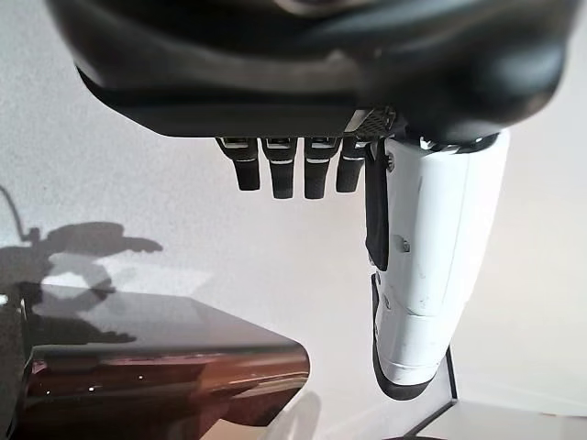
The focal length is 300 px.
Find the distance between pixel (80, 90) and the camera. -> Roughly 48.7 centimetres from the viewpoint.
